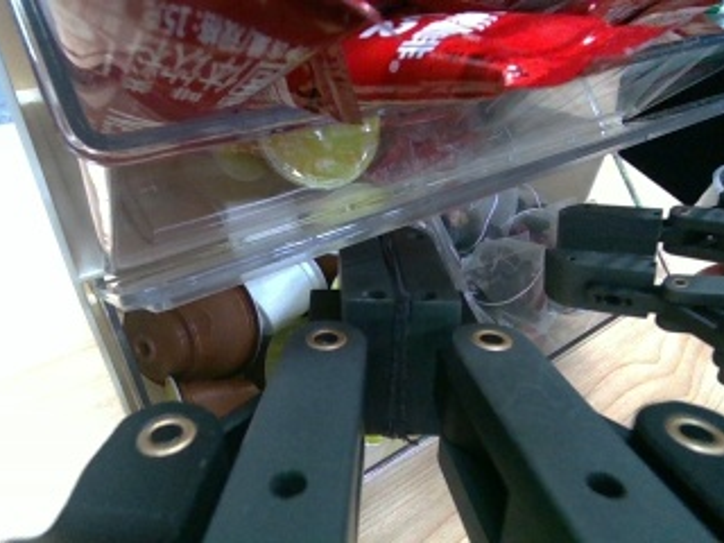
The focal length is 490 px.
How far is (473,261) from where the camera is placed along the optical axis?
0.247 metres

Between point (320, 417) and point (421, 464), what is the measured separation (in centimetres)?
20.9

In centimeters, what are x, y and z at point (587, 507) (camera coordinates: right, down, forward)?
(2.1, 2.2, 4.7)

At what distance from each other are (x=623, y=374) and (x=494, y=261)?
0.141 meters

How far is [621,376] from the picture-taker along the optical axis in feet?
1.029

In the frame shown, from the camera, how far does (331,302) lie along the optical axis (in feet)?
0.340

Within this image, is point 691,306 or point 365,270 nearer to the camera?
point 365,270

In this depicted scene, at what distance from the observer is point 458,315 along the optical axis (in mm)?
90

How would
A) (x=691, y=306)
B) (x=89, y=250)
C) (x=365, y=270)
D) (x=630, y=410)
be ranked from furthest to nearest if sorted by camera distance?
(x=630, y=410), (x=691, y=306), (x=89, y=250), (x=365, y=270)

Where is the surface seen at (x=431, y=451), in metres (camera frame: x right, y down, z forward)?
(0.036, 0.093, 0.256)

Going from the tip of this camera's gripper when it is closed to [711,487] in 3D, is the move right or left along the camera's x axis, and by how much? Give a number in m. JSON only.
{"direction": "right", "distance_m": 0.028}

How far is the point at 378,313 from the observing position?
0.089 m

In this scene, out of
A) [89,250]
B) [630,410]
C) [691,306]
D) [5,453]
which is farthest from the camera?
[630,410]

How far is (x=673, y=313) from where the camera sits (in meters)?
0.172

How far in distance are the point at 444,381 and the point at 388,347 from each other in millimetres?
13

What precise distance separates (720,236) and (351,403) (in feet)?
0.675

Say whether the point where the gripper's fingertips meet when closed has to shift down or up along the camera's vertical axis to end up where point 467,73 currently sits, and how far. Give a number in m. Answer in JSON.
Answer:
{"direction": "up", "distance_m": 0.022}

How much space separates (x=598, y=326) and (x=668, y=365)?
5.53 inches

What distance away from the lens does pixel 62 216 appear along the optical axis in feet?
0.392

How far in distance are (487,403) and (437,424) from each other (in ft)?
0.103

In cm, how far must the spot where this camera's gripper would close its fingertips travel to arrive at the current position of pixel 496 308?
14.2

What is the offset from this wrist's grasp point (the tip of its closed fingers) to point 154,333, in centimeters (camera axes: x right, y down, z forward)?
(-7.9, 2.0, 5.7)

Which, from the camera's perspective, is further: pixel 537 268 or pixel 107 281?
pixel 537 268

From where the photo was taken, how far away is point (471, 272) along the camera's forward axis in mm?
245

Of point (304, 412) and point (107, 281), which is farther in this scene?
point (107, 281)

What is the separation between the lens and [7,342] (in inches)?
9.54

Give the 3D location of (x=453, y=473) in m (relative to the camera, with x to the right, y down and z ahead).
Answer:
(0.014, 0.031, 0.076)
